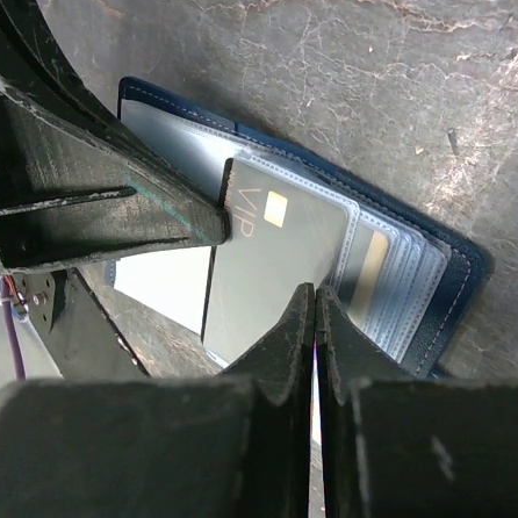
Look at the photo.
Question: Is the lateral offset of the tan-gold card at pixel (372,265) from the gripper's approach axis more than 1 centimetre? Return a boolean.
Answer: true

Question: Please indicate whether the gripper jaws are to the right or left of the dark grey card at pixel (271,263) in the image.
Answer: right

